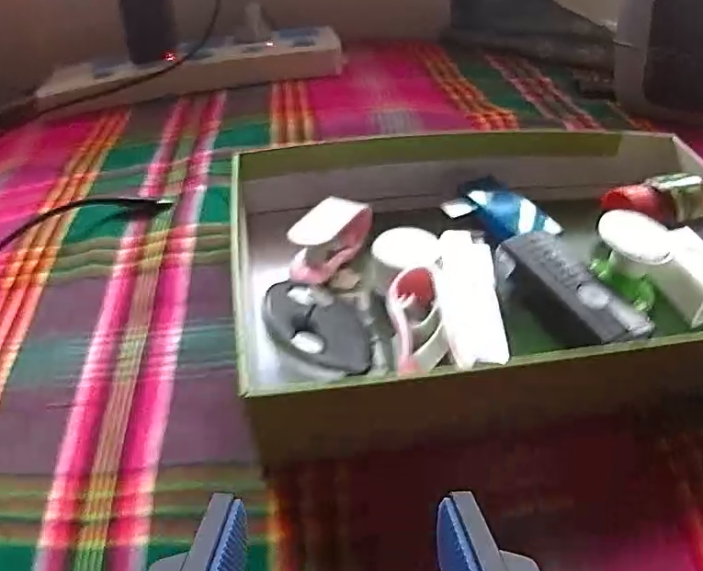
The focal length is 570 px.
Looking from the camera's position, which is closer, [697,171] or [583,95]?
[697,171]

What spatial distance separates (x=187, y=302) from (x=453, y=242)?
11.3 cm

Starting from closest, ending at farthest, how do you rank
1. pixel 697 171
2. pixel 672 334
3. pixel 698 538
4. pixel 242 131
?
pixel 698 538 < pixel 672 334 < pixel 697 171 < pixel 242 131

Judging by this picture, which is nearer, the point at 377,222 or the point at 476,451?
the point at 476,451

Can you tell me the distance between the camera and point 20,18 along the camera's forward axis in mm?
450

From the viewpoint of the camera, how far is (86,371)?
0.199 meters

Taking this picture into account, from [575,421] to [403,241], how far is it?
9.4 centimetres

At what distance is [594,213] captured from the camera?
27.4 cm

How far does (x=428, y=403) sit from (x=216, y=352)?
0.288 ft

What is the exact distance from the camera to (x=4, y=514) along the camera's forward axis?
5.94 inches

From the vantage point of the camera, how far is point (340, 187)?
0.886ft

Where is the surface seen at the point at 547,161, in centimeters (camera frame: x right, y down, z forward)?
(10.1, -6.6, 27.8)

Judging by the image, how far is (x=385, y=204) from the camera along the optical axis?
27.4 centimetres

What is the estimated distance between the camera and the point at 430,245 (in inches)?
8.66

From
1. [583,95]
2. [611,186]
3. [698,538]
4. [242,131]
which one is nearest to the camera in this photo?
[698,538]

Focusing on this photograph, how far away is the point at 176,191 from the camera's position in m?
0.297

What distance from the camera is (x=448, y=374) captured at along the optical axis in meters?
0.150

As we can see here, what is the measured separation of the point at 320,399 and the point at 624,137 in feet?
0.755

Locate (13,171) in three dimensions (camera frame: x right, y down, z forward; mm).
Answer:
(-234, -87, 341)

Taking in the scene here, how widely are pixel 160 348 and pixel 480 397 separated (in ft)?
0.400

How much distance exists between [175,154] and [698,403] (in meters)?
0.312

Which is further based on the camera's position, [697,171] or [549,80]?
[549,80]

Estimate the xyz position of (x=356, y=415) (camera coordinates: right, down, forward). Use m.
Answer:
(0.001, 0.036, 0.155)
